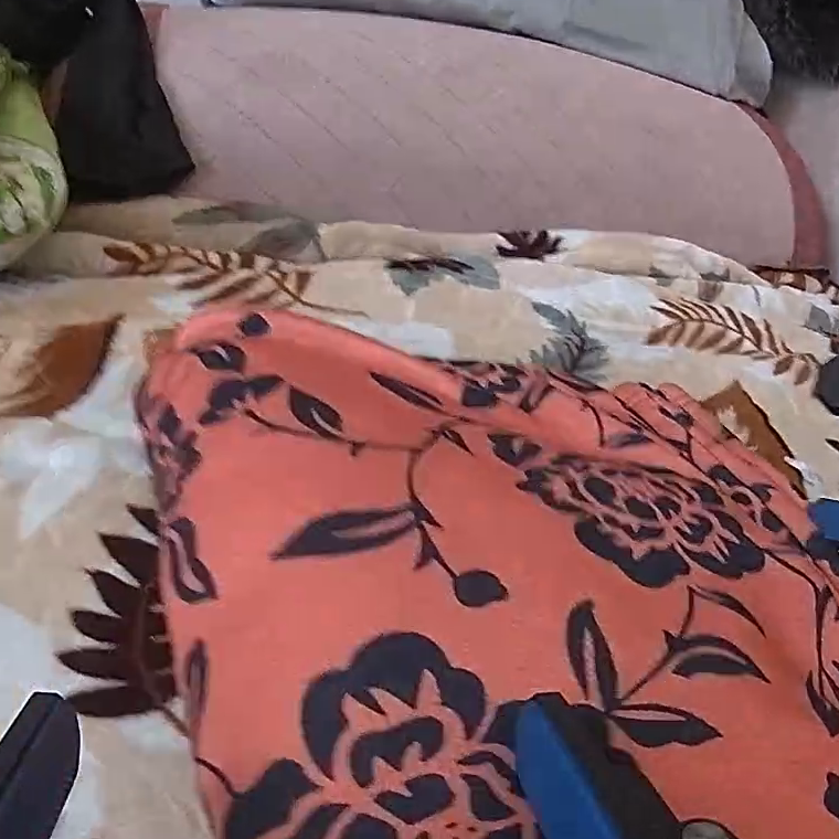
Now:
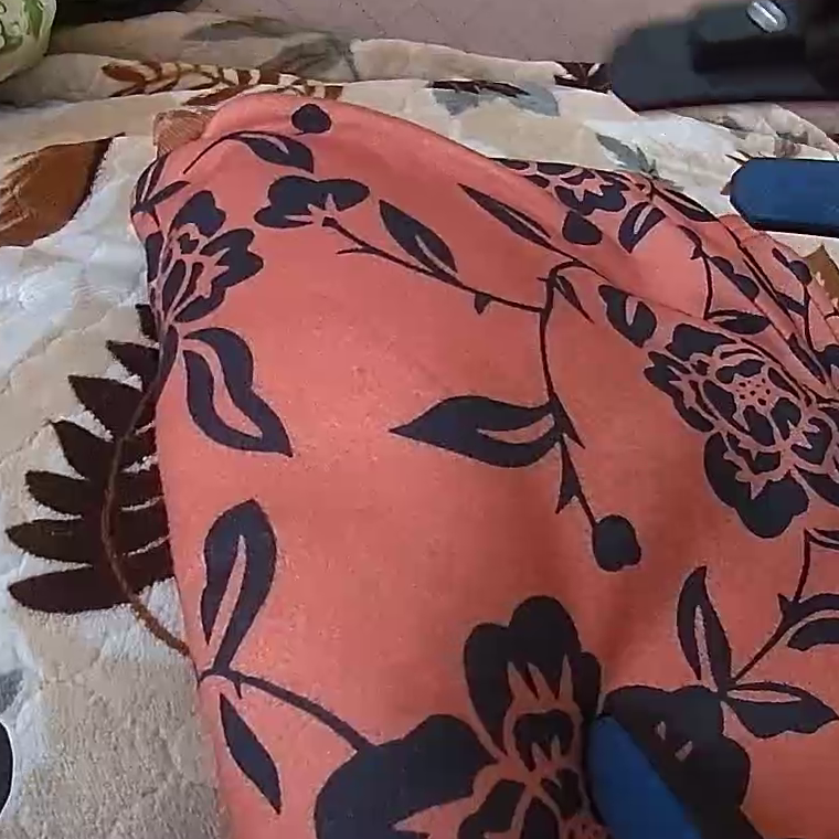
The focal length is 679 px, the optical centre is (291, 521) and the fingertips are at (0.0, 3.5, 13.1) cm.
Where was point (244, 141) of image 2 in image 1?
[198, 354]
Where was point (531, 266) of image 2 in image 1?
[420, 423]
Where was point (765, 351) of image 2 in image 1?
[649, 468]
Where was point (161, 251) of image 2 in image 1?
[150, 451]
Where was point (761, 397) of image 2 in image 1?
[642, 491]
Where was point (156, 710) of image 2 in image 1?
[185, 787]
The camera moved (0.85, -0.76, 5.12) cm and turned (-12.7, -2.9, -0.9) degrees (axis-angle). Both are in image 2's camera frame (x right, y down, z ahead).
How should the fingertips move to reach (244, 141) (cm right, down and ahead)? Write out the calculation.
Same point in image 1: (198, 354)
Lens distortion: too large to triangulate
Estimated depth ≈ 16.6 cm
Right of the camera ≈ -1.3 cm
Down from the camera ≈ -10.5 cm
From the fingertips = (right, down, depth) − fingertips = (-1.3, -10.5, 16.6) − (0.0, 3.5, 13.1) = (-1.3, -14.0, 3.5) cm
Between the fingers? no
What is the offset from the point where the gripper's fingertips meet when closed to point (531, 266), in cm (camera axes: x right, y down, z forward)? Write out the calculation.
Same point in image 1: (420, 423)
Lens distortion: too large to triangulate
Estimated depth ≈ 15.0 cm
Right of the camera ≈ 5.9 cm
Down from the camera ≈ -6.2 cm
From the fingertips = (right, down, depth) − fingertips = (5.9, -6.2, 15.0) − (0.0, 3.5, 13.1) = (5.9, -9.7, 1.9) cm
Between the fingers? no
